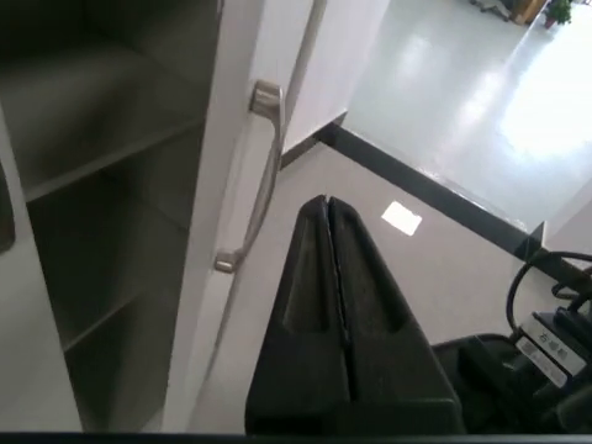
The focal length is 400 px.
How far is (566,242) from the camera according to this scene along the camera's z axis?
1.222 m

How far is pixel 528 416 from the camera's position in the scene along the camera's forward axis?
267mm

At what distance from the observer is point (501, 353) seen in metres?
0.302

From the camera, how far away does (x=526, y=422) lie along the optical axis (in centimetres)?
26.8

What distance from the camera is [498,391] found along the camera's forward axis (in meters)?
0.282

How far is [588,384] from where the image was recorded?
25.7cm

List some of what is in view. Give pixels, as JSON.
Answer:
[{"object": "shelf", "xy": [86, 136]}]

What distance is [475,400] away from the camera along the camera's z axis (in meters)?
0.285

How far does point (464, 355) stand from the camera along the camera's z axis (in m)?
0.306
